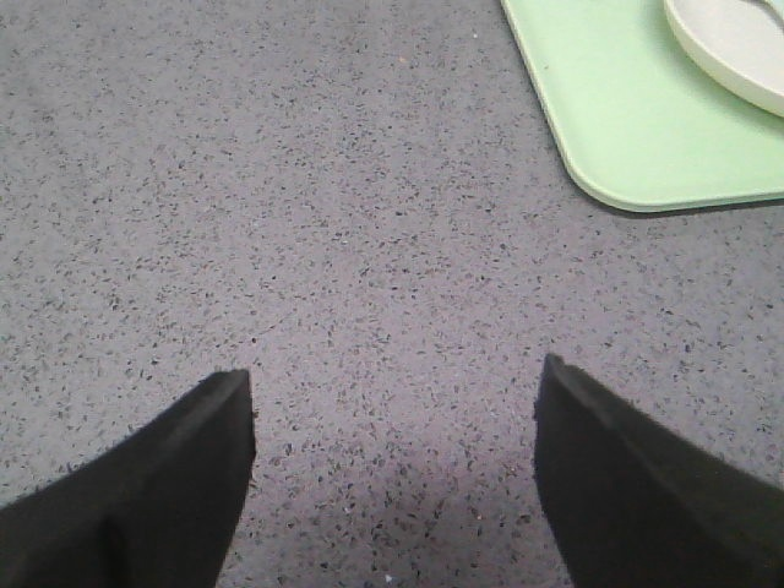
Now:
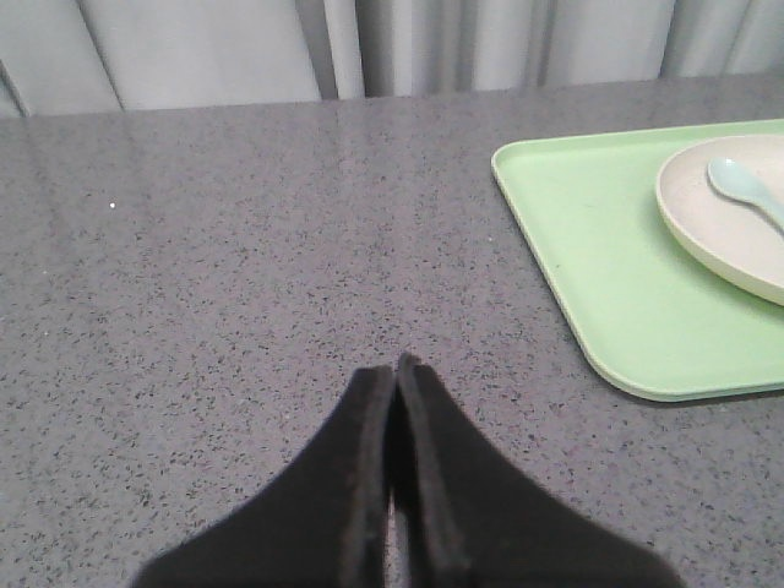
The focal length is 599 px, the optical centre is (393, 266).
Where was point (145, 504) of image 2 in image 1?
[114, 307]
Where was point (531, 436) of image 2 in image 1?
[502, 246]
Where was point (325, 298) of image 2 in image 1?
[291, 100]
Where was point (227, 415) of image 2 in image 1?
[192, 223]
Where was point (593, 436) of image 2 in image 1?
[564, 246]
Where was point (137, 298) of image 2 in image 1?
[84, 95]
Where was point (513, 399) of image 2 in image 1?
[488, 210]
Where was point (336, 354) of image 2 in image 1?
[304, 162]
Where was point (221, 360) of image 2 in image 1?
[181, 165]
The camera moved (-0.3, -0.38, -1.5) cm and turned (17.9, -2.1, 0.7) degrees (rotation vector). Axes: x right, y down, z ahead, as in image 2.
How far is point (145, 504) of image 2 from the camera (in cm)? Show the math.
Match in image 1: (114, 307)
Lens distortion: small
With the camera's turn undone = (114, 307) rotated by (-17.9, 2.1, -0.7) degrees = (123, 507)
Parallax in x = 123 − 145 = -22 px
Pixels from centre = 123 − 393 = -270 px
Depth = (focal length × move right − pixels from centre × move ahead) / parallax = (599 × (-0.3) − (-270) × (-1.5)) / (-22) = (-179.7 − 405) / (-22) = -584.7 / (-22) = 26.6 cm
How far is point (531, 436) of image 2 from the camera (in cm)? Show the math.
Match in image 1: (502, 246)
Lens distortion: small
With the camera's turn undone = (502, 246) rotated by (-17.9, 2.1, -0.7) degrees = (531, 437)
Parallax in y = 437 − 436 = 1 px, too small to triangulate
Depth ≈ 28.9 cm
